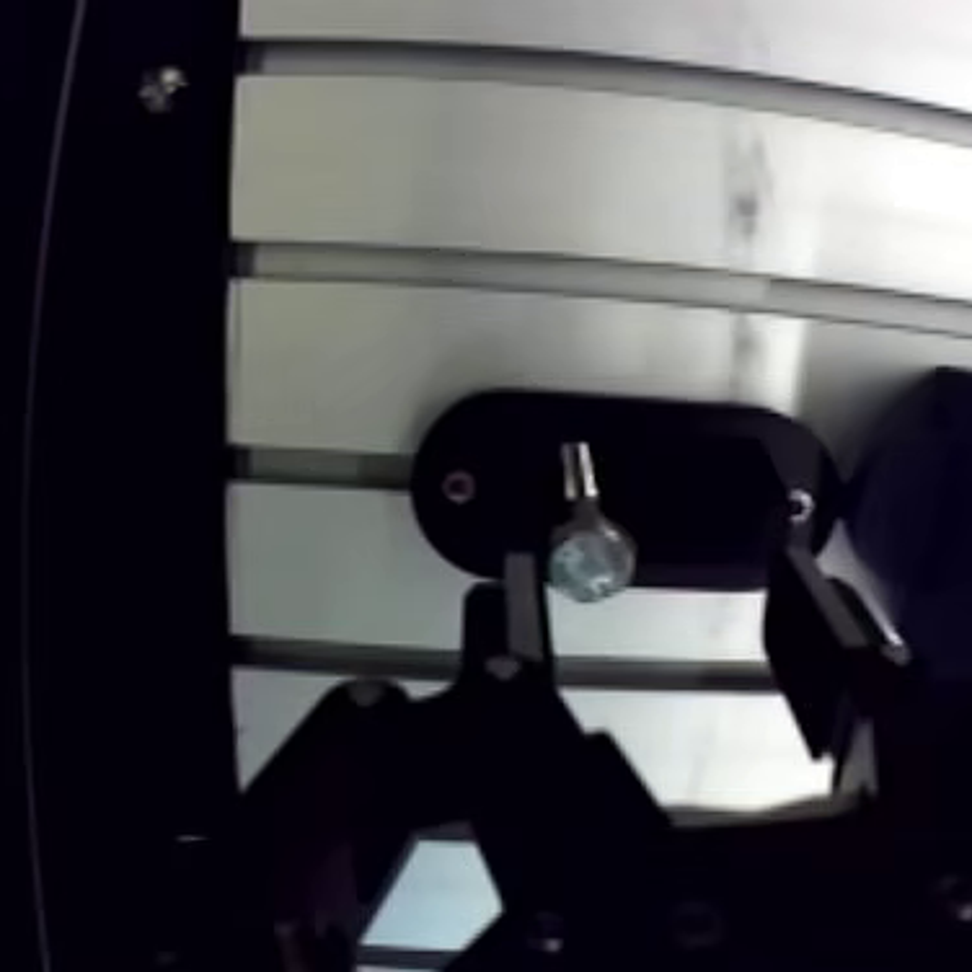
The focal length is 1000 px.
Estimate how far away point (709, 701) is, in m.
0.26
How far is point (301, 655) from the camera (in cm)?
25.6
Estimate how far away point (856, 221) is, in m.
0.23
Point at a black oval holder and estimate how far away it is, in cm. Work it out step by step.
Location: (699, 461)
Opposite edges: (411, 478), (840, 504)
Apparent size = sqrt((840 - 411)**2 + (504 - 478)**2) = 430 px
Actual size ~ 10.4 cm
Distance = focal length * actual size / apparent size = 1000 * 10.4 / 430 = 24.2 cm
